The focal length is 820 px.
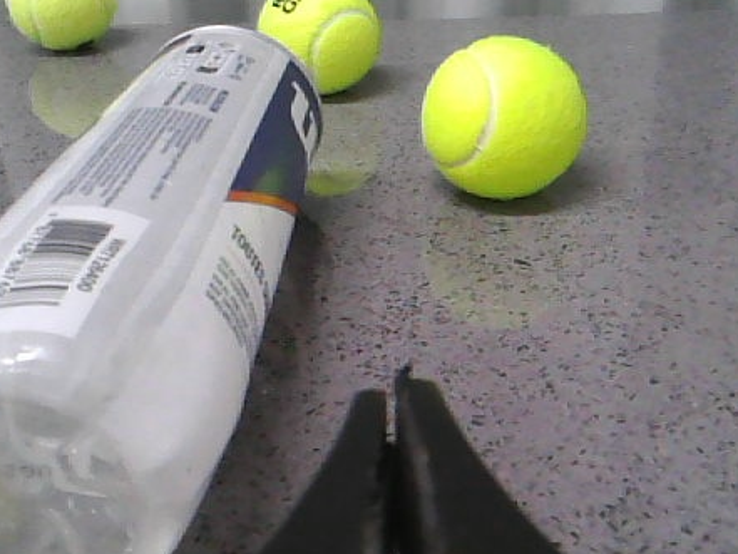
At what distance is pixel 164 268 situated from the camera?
0.18 meters

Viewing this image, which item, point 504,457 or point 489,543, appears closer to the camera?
point 489,543

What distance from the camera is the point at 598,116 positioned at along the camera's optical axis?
42.3 cm

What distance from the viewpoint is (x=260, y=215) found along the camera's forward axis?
22.4cm

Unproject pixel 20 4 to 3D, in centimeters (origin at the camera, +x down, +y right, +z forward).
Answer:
(-17.9, -22.7, 53.6)

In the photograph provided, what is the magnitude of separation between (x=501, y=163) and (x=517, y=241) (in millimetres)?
31

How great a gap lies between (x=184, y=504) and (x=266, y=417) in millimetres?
65

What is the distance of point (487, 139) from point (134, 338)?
0.18 metres

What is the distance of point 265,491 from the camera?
0.685 ft

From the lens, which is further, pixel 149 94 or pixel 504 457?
pixel 149 94

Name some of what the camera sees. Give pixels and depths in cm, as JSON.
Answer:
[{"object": "tennis can", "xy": [129, 325], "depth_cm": 16.8}]

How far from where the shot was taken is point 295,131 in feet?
0.88

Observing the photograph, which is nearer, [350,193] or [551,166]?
[551,166]

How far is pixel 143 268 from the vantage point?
181mm

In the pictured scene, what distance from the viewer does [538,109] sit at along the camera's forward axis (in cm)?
30.7

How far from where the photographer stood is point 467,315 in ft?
0.88

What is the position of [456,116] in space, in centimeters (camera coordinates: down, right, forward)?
(-6.3, 3.4, 31.5)

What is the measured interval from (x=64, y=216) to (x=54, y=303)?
0.03 meters
